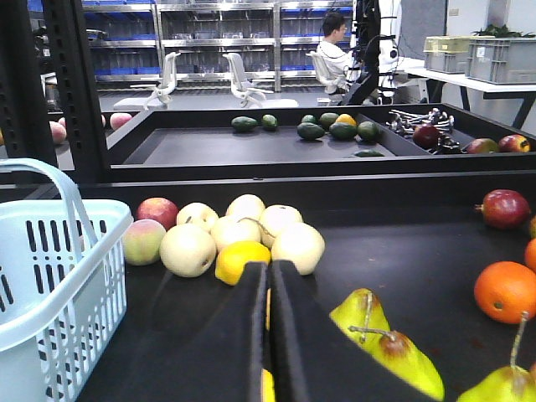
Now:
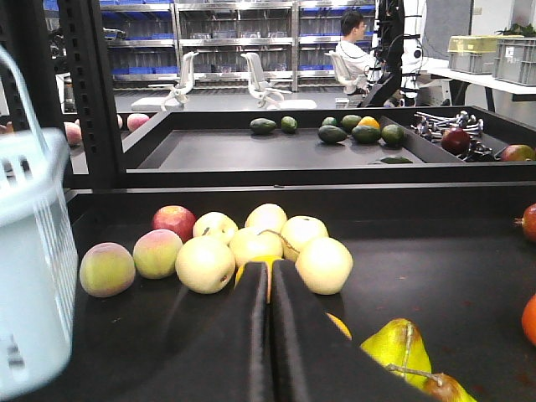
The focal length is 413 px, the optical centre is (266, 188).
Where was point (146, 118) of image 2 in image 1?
[129, 117]
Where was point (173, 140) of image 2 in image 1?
[157, 138]
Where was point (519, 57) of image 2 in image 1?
[490, 57]
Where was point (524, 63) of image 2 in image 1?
[494, 62]
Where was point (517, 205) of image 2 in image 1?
[478, 193]
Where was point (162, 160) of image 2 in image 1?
[146, 156]
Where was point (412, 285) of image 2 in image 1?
[379, 265]
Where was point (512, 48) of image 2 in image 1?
[483, 48]
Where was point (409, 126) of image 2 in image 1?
[384, 123]
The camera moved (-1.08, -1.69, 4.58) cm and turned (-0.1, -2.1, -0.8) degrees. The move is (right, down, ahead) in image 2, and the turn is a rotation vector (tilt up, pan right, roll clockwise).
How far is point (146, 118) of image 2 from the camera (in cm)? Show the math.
Same point in image 1: (129, 117)
Lens distortion: small
Without the rotation = (129, 117) rotated by (0.1, 2.1, 0.8) degrees = (147, 115)
Parallax in y = 115 − 118 = -3 px, too small to triangulate
Depth ≈ 152.9 cm
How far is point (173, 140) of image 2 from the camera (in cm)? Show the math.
Same point in image 1: (157, 138)
Lens distortion: small
Without the rotation = (157, 138) rotated by (0.1, 2.1, 0.8) degrees = (174, 136)
Parallax in y = 136 − 140 = -4 px, too small to triangulate
Depth ≈ 144.0 cm
